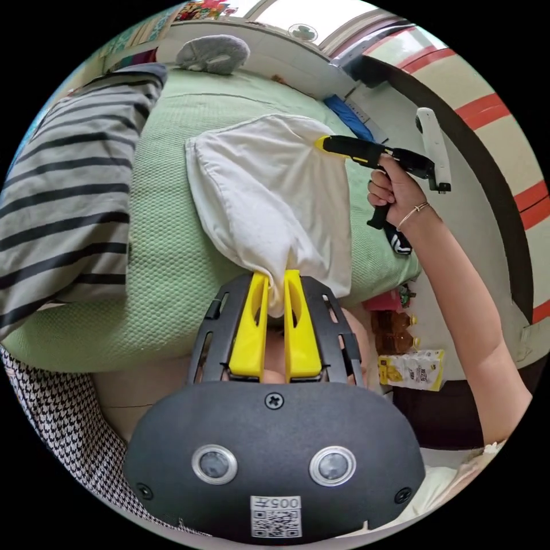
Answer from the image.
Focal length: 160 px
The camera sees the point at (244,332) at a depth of 8 centimetres.
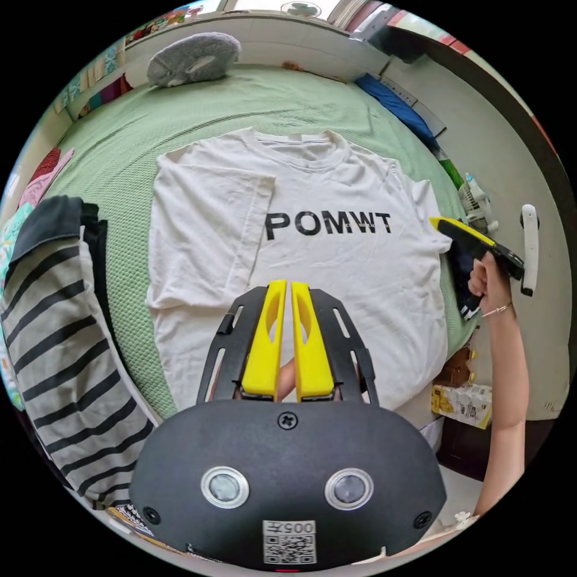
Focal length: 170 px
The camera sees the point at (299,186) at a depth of 25 centimetres.
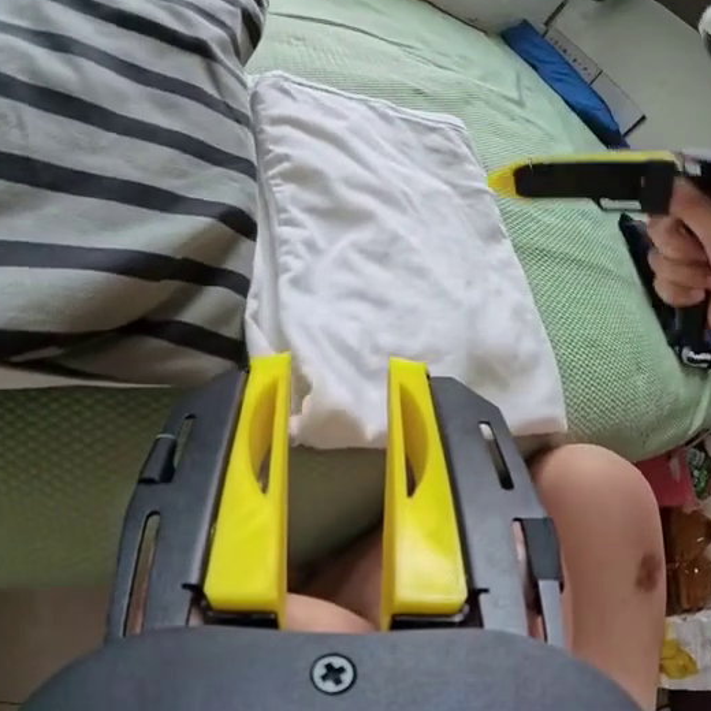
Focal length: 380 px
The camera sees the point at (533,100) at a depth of 84 centimetres.
